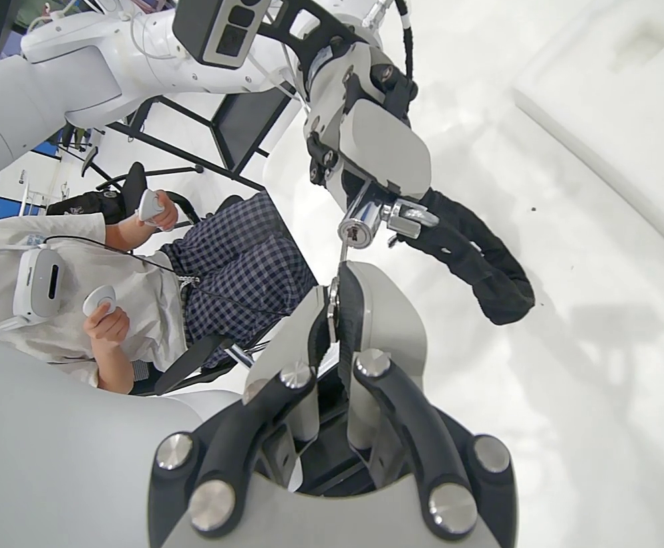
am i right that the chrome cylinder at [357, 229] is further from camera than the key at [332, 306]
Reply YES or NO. YES
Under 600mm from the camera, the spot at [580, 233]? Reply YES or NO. YES
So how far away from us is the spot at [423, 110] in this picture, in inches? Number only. 18.1
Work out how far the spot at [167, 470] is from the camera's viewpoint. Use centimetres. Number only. 6.7
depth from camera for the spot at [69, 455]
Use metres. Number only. 0.227
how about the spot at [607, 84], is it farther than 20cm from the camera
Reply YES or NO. YES
